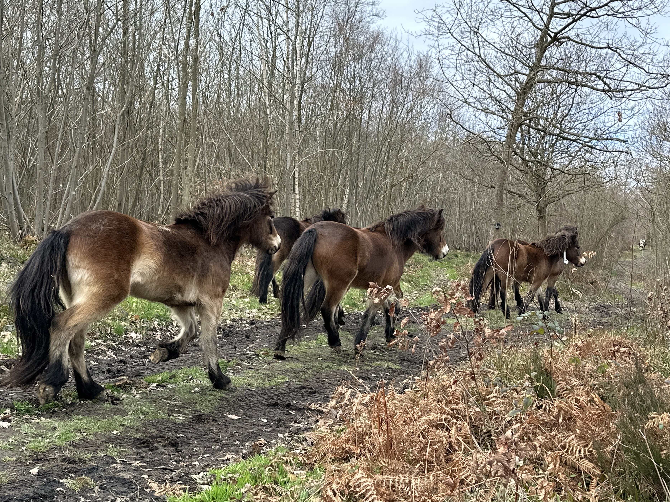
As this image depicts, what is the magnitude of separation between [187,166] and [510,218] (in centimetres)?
1383

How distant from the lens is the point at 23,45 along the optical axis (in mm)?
12840

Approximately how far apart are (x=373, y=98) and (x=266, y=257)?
13793mm

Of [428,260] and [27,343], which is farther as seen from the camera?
[428,260]

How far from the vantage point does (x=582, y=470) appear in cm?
326

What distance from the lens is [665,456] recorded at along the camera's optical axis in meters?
3.03

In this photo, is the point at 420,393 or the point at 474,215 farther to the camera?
the point at 474,215

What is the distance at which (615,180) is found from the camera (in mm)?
14285

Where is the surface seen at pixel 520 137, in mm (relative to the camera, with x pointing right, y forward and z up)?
(5733, 15974, 3517)

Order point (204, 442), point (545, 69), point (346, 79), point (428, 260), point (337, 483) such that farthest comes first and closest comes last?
1. point (428, 260)
2. point (346, 79)
3. point (545, 69)
4. point (204, 442)
5. point (337, 483)

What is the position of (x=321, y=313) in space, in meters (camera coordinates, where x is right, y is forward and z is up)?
(-0.23, 8.47, -1.03)

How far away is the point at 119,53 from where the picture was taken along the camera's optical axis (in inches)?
534

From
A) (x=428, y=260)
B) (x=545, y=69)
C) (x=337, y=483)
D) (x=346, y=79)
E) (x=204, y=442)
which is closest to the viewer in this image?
(x=337, y=483)

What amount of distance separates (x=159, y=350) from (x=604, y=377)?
454 cm

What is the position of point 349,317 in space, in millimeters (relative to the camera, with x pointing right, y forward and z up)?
(322, 11613, -1513)

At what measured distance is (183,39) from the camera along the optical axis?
15.8 metres

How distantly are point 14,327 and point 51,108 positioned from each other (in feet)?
21.3

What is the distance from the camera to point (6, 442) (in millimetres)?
3822

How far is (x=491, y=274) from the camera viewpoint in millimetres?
12061

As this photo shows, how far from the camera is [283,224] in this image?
38.5 feet

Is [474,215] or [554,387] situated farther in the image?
[474,215]

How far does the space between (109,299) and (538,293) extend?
10.8 meters

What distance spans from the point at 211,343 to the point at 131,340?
263cm
